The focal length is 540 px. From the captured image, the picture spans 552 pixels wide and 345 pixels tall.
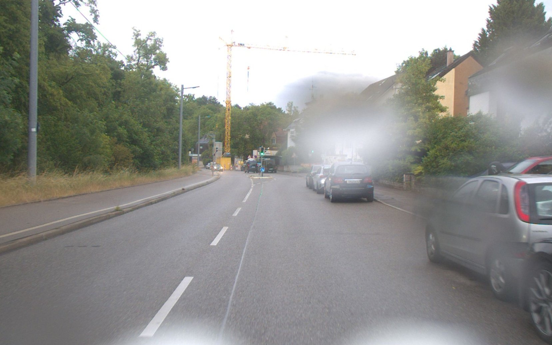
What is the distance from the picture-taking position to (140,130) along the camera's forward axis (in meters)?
39.1

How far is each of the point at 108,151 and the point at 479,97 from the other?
867 inches

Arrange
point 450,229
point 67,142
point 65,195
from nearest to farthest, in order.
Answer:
point 450,229 → point 65,195 → point 67,142

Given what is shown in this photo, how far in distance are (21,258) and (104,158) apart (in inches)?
917

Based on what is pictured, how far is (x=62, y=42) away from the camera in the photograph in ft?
106

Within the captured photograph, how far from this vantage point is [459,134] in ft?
77.0

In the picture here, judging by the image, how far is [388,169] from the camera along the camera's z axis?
33.4 metres

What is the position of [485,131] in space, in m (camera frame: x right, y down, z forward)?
(9.27, -1.71, 23.53)

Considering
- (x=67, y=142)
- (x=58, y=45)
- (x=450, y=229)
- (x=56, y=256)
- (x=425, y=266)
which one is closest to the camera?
(x=450, y=229)

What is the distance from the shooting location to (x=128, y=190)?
2704 cm

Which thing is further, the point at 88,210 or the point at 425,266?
the point at 88,210

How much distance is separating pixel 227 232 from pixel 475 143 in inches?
570

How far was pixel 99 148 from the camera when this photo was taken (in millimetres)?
30056

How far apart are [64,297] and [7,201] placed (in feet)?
36.3

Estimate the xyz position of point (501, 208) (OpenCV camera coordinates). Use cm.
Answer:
(273, 42, 647)

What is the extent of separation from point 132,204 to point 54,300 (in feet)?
44.7

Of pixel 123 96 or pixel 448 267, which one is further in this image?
pixel 123 96

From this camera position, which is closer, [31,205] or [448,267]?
[448,267]

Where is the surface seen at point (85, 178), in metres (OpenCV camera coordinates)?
(-8.81, 0.28, 25.05)

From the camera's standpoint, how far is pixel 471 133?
2313 centimetres

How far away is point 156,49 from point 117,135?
4447cm

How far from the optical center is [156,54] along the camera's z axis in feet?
256

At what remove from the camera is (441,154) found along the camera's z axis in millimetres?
22692
